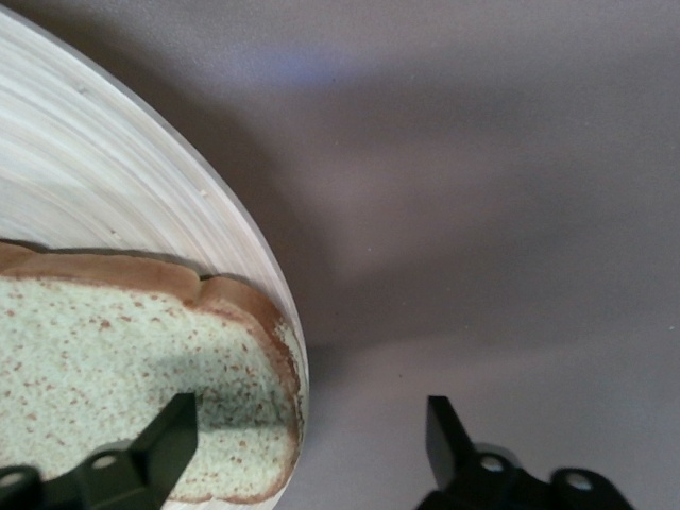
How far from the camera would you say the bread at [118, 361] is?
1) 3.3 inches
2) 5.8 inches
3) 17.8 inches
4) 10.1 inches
2

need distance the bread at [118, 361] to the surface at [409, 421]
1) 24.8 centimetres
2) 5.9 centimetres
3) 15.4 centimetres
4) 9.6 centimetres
3

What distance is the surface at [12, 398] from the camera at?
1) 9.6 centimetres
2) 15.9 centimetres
2

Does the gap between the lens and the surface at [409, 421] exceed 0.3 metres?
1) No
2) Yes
1

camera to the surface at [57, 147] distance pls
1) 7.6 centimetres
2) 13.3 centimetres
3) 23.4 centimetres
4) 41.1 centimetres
2

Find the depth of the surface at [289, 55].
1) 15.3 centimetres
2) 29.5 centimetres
1

